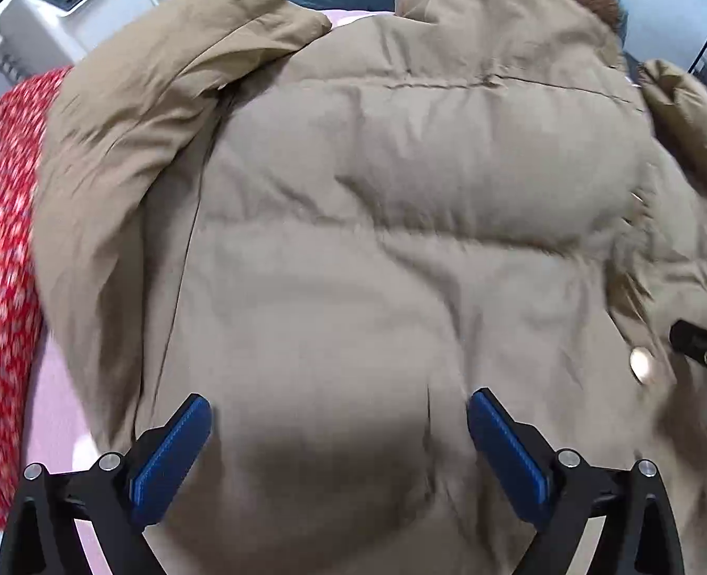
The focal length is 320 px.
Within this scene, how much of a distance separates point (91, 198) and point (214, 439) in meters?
0.116

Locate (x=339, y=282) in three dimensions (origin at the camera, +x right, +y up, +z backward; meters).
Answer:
(-0.005, 0.002, -0.130)

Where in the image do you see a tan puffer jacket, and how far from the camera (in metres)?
(393, 241), 0.135 metres

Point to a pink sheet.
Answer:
[58, 410]

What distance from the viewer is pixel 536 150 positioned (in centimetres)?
11.8

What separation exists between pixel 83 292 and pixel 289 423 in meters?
0.102

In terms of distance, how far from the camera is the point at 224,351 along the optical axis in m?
0.126

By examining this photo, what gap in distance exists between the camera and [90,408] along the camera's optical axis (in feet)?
0.366

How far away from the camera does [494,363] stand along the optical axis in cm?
11.4

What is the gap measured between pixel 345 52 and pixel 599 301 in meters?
0.194

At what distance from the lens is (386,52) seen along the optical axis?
150 millimetres

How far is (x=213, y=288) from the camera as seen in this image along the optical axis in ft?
0.451

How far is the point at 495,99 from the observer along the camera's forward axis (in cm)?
12.3

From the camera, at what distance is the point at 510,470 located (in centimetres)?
7.2

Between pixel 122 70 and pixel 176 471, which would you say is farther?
pixel 122 70

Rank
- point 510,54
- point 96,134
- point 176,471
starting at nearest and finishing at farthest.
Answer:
point 176,471
point 96,134
point 510,54

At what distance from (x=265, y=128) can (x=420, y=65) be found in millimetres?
90

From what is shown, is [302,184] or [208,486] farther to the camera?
[302,184]

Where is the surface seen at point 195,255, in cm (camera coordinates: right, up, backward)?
(-7.8, 1.7, -14.6)
